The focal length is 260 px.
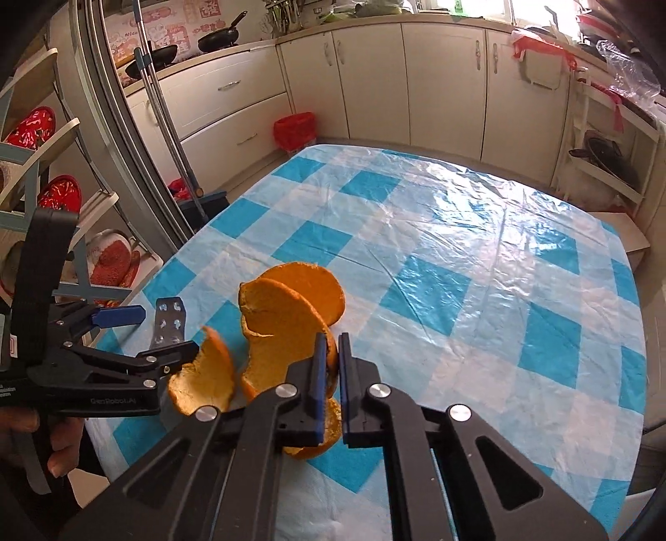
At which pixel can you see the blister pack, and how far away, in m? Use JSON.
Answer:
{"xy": [168, 320], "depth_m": 0.192}

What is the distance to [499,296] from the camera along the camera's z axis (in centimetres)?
16.5

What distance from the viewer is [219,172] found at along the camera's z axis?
3.765 feet

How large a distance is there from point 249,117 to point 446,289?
1.40 metres

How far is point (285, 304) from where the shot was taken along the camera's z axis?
0.441 ft

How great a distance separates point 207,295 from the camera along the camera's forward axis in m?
0.21

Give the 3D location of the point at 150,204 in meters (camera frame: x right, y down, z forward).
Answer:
(-0.473, -0.194, 0.518)

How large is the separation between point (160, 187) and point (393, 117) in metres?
1.10

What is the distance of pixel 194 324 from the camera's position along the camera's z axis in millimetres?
194

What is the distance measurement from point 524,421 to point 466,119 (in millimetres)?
1206

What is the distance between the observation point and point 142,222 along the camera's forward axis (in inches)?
19.17

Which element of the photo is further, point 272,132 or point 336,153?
point 272,132

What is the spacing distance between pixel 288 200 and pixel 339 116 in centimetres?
125.9

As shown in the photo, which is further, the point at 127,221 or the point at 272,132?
the point at 272,132

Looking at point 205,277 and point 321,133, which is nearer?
point 205,277

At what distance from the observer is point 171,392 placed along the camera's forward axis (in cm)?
12.7

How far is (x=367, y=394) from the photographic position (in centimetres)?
7.6

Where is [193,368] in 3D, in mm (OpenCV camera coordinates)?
(-96, 61, 149)
